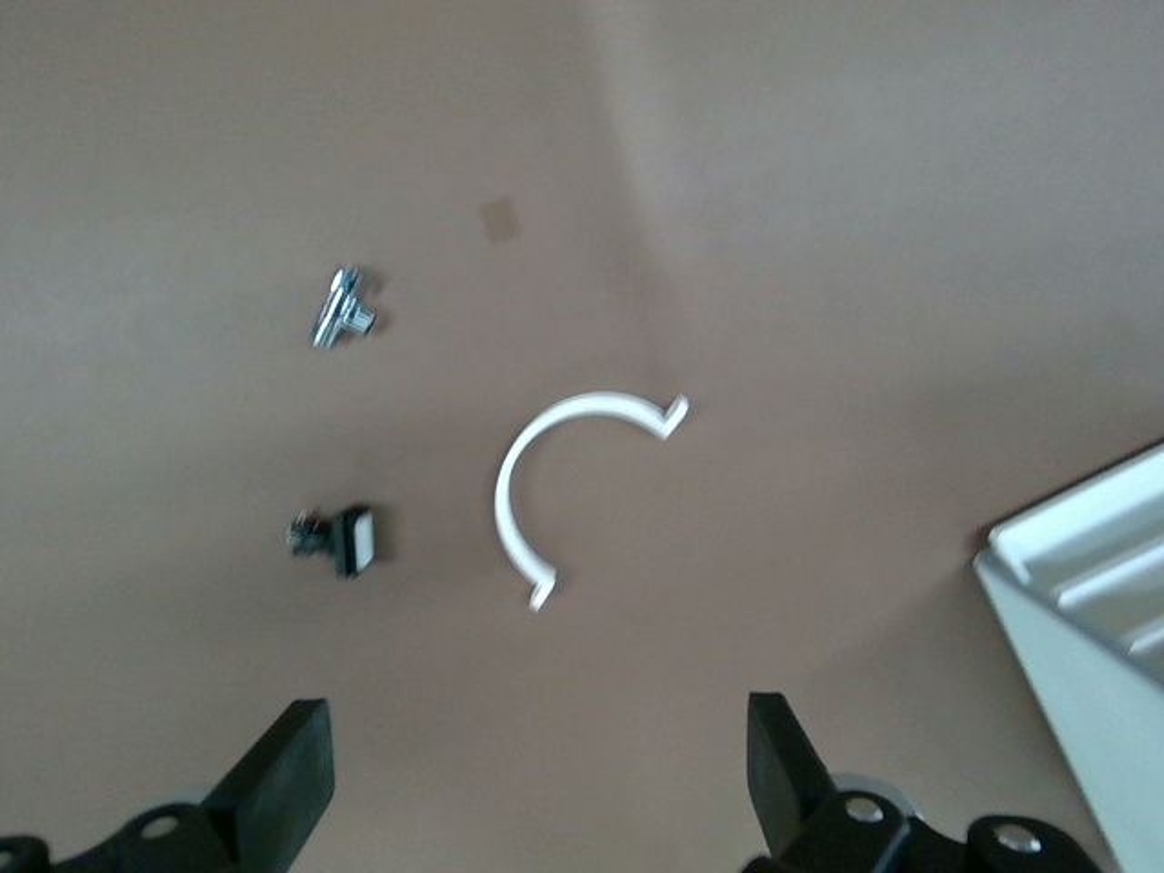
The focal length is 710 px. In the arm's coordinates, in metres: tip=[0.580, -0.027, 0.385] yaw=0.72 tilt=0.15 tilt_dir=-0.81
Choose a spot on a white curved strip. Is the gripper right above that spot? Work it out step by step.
White curved strip: at (608, 404)
Spot straight below the gripper: (570, 406)
Offset right in the picture ≈ 0.029 m
Offset up in the picture ≈ 0.001 m
Picture right, in the arm's axes = (cos(yaw), sin(yaw)) = (cos(0.72), sin(0.72)) = (0.752, 0.659)
Picture up, in the arm's axes = (-sin(yaw), cos(yaw)) = (-0.659, 0.752)
Move = offset right × picture right + offset up × picture up = 0.029 × (0.752, 0.659) + 0.001 × (-0.659, 0.752) = (0.021, 0.020) m
Goal = tip + move = (0.580, -0.027) + (0.021, 0.020) = (0.601, -0.007) m
Length of the move = √(0.021² + 0.020²) = 0.029 m
Lined up (within 0.02 m)? 0.029 ≥ 0.02, so no
